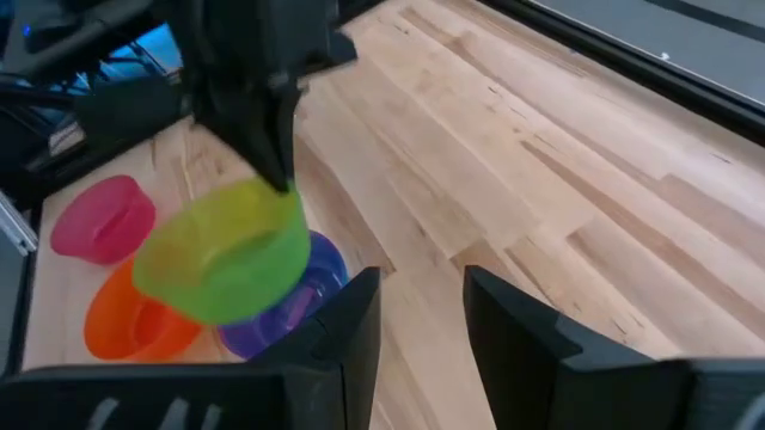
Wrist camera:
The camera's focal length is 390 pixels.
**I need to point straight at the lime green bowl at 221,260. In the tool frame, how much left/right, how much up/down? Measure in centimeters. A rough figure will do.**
Aligning the claw with the lime green bowl at 221,260 in the tool frame takes 14 centimetres to the left and 8 centimetres down.

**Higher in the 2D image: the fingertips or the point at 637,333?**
In the 2D image, the fingertips appear higher than the point at 637,333.

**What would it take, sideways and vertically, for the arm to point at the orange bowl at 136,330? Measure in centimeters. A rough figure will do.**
Approximately 28 centimetres to the left and 20 centimetres down.

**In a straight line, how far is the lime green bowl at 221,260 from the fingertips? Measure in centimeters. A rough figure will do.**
Close to 22 centimetres.

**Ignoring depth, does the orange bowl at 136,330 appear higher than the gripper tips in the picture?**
No.

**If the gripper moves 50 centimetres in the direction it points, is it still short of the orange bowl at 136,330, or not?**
No

